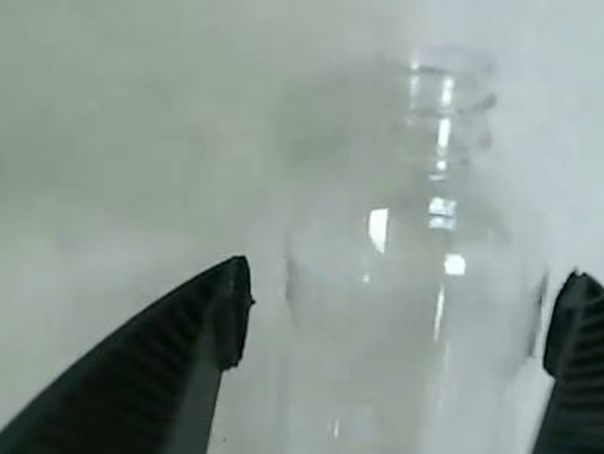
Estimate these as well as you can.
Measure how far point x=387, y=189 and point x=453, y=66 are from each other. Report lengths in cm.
2.7 centimetres

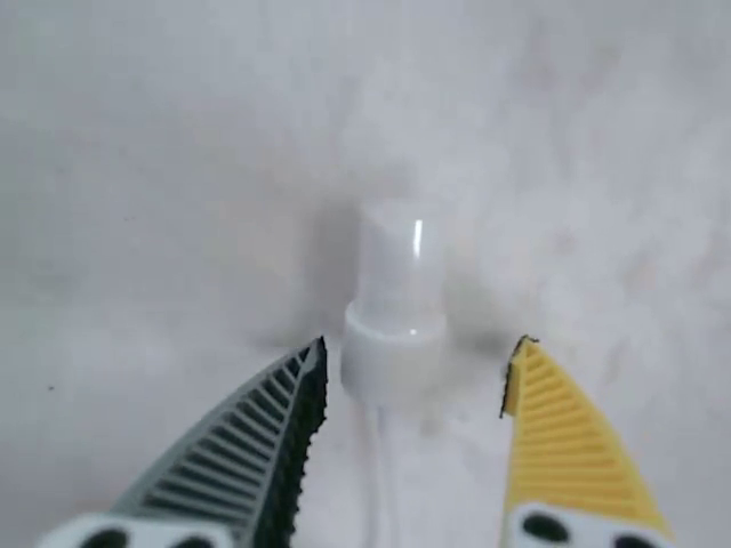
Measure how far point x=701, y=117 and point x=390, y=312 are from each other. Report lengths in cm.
7.8 centimetres

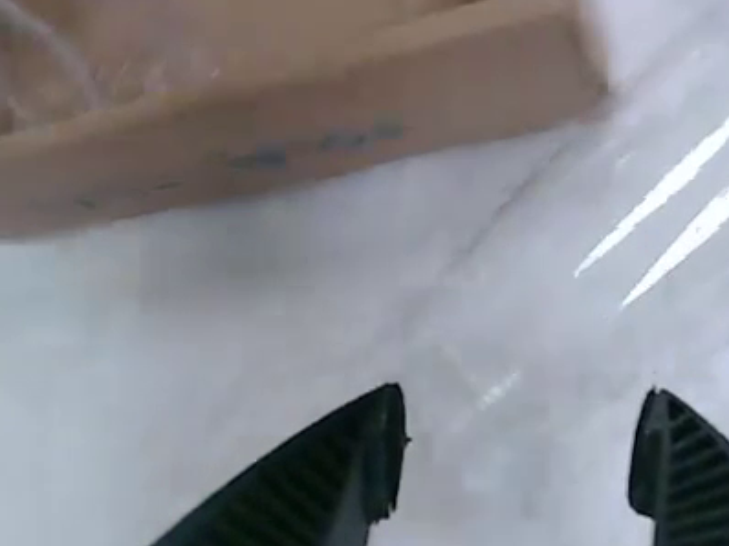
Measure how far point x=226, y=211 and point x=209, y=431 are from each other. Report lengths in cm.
5.3 centimetres

